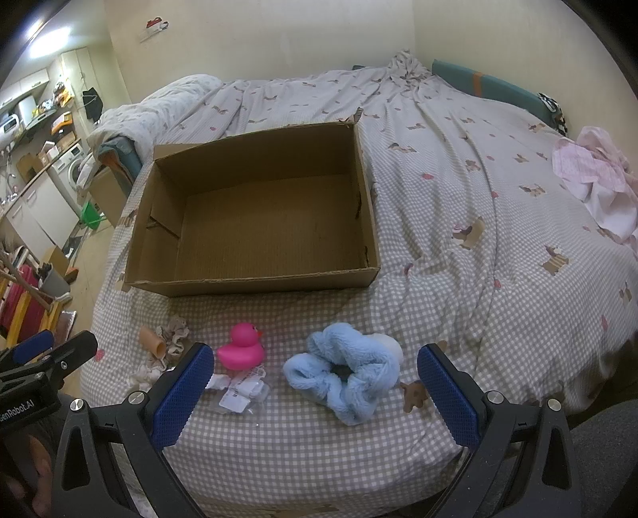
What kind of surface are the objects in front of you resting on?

They are resting on a bed covered with a checked, animal-patterned cloth.

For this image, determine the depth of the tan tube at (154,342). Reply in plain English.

Estimated at 8.9 inches.

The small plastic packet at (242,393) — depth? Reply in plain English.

It's about 8.2 inches away.

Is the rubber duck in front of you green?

No, the duck is pink.

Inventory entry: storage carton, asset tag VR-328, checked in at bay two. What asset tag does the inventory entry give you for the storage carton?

The storage carton's asset tag is VR-328.

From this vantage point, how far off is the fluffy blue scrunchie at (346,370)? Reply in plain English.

7.9 inches, roughly.

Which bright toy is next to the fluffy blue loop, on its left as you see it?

The pink duck is next to the fluffy blue loop, on its left.

